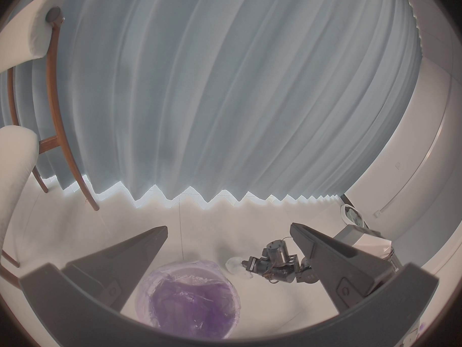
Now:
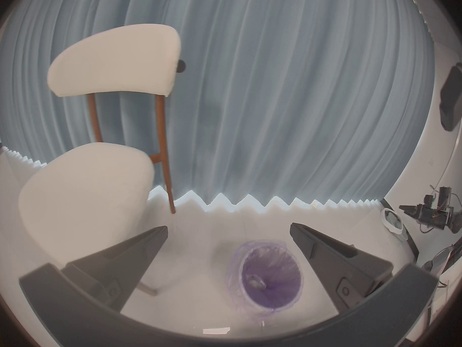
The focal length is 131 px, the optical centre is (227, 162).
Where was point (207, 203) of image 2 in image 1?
[136, 197]
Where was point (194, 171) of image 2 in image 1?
[118, 158]
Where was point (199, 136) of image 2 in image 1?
[117, 111]
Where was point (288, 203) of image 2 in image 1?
[239, 198]
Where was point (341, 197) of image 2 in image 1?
[301, 192]
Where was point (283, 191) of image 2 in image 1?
[231, 183]
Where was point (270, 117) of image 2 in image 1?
[203, 83]
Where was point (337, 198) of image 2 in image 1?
[296, 193]
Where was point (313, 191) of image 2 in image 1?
[269, 185]
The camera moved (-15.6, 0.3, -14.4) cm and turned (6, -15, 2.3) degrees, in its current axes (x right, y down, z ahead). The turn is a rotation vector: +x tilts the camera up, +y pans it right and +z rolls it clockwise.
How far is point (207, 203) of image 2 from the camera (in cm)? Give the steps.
In image 1: (136, 197)
Lens distortion: too large to triangulate
Estimated depth ≈ 74.1 cm
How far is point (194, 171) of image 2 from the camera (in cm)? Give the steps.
In image 1: (118, 158)
Lens distortion: too large to triangulate
Estimated depth ≈ 73.1 cm
